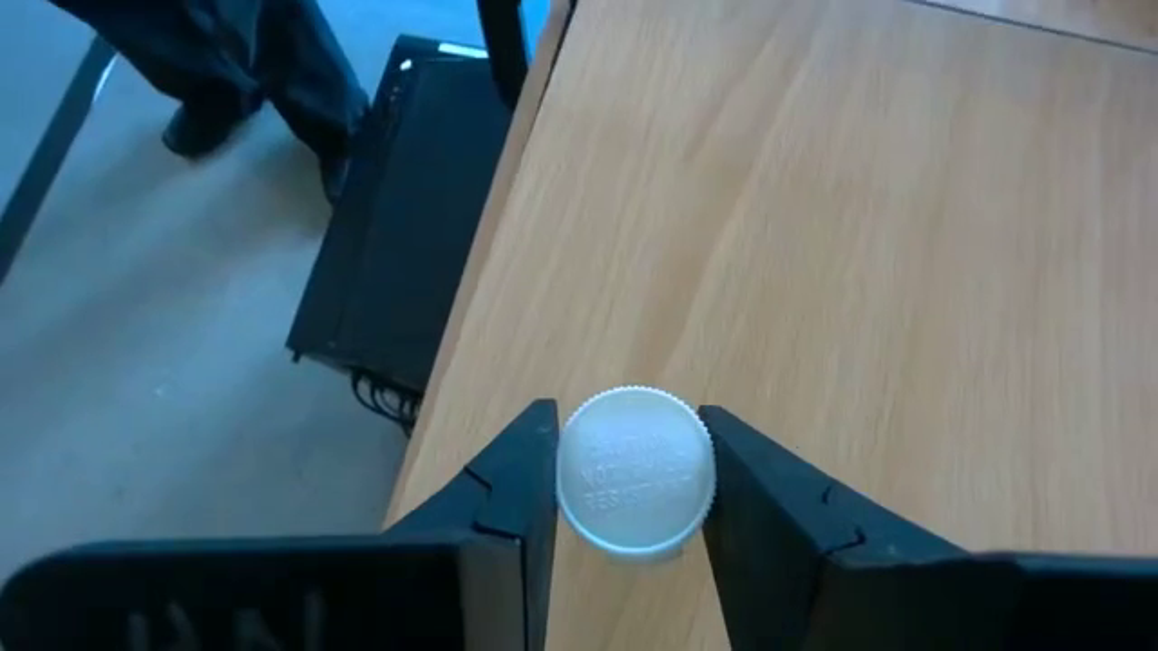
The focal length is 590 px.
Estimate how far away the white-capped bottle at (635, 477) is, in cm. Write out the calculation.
Actual span ≈ 2.8 cm
Edge pixels: (635, 386), (635, 557)
Span in pixels = 557 − 386 = 171 px
Distance = focal length × actual span ÷ span in pixels = 590 × 2.8 ÷ 171 = 9.7 cm
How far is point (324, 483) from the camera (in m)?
1.03
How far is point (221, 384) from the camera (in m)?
1.08
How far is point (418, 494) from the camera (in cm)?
15.9
